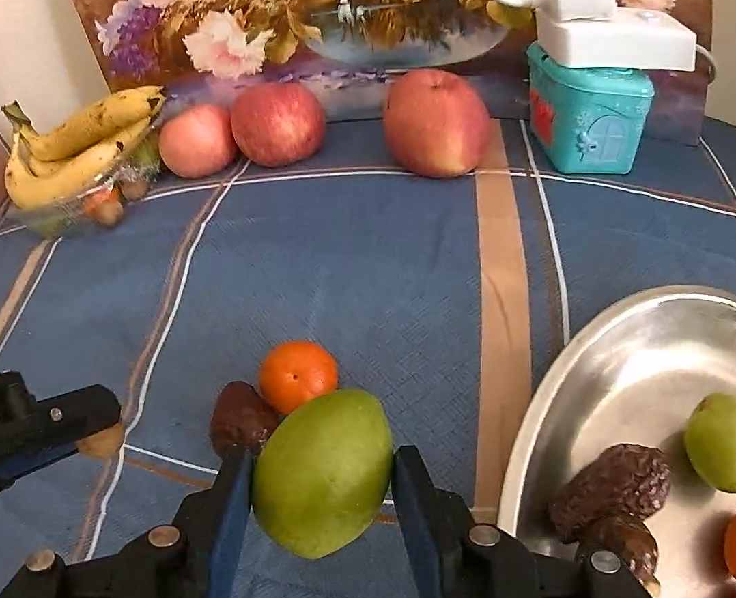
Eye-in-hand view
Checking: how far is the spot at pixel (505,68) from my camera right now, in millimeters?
about 298 mm
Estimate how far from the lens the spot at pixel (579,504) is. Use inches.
about 5.4 in
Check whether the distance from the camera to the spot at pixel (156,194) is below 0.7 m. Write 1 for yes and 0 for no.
1
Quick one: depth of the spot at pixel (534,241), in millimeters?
about 233 mm
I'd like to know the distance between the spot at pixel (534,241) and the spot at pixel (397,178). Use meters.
about 0.108 m
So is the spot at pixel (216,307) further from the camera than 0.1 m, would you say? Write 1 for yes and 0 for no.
1
